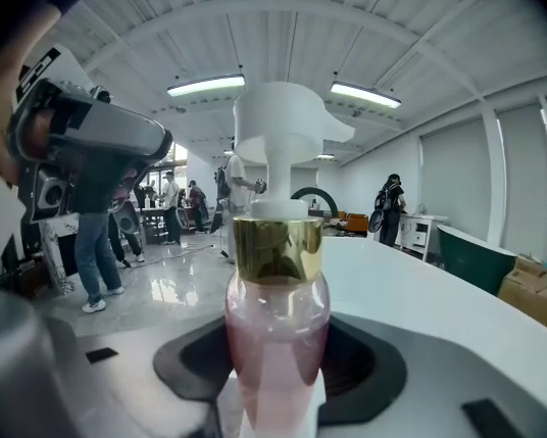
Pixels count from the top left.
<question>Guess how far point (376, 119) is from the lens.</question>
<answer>108 in</answer>
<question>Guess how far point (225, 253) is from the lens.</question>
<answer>95 in</answer>
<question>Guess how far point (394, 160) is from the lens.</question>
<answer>133 in</answer>
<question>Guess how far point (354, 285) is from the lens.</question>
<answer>36 in</answer>
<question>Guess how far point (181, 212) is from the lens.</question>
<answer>121 in</answer>
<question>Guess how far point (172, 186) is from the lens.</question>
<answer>116 in</answer>
